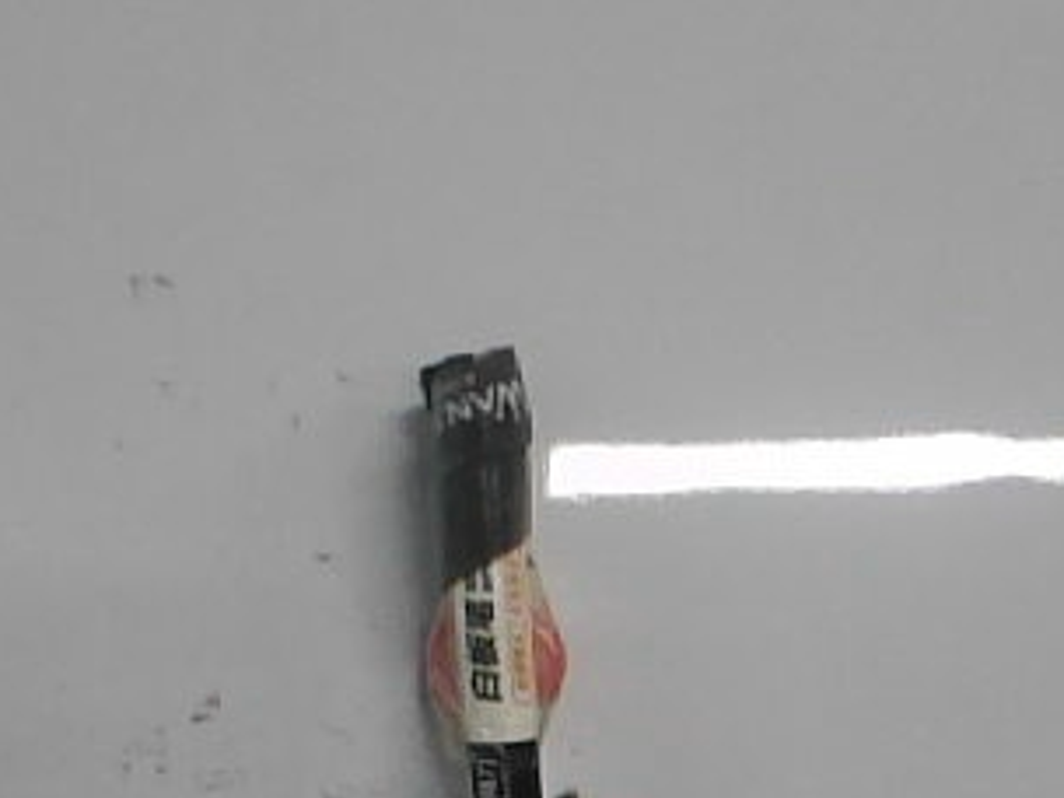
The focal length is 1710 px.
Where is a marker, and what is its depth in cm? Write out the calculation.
Position in the image: (491, 649)
Endpoints: (427, 633), (557, 630)
Size in pixels = √((557 - 427)² + (633 - 630)²) = 130 px
True size ≈ 2.7 cm
Distance from the camera = focal length × true size / size in pixels = 1710 × 2.7 / 130 = 35.5 cm
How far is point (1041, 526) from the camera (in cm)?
37.7
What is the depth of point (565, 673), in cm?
36.5
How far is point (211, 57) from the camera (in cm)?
36.3
